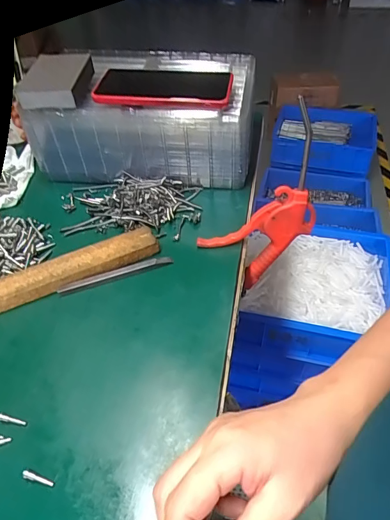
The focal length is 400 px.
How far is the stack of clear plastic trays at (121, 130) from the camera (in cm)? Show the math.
Edges: (20, 112), (252, 122)
True size ≈ 31.3 cm
Size in pixels = √((252 - 20)² + (122 - 112)²) = 232 px
Distance from the camera = focal length · true size / size in pixels = 400 · 31.3 / 232 = 54.0 cm
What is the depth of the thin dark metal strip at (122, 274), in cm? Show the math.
Edges: (58, 290), (171, 258)
True size ≈ 12.6 cm
Size in pixels = √((171 - 58)² + (290 - 258)²) = 117 px
Distance from the camera = focal length · true size / size in pixels = 400 · 12.6 / 117 = 43.1 cm
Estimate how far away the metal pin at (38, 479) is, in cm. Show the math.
Edges: (21, 473), (54, 486)
True size ≈ 2.6 cm
Size in pixels = √((54 - 21)² + (486 - 473)²) = 35 px
Distance from the camera = focal length · true size / size in pixels = 400 · 2.6 / 35 = 29.7 cm
